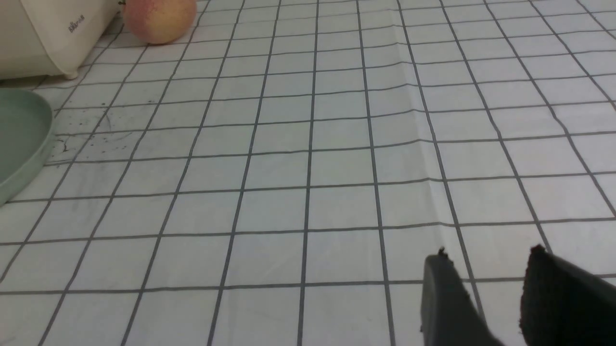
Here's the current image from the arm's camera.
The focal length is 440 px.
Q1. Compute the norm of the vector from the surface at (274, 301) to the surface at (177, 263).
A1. Close to 7.1 centimeters.

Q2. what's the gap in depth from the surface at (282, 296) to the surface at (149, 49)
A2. The surface at (149, 49) is farther by 24.8 centimeters.

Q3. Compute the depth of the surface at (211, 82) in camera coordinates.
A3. 42.3 centimeters, roughly.

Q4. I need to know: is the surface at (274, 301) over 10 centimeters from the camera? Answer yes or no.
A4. yes

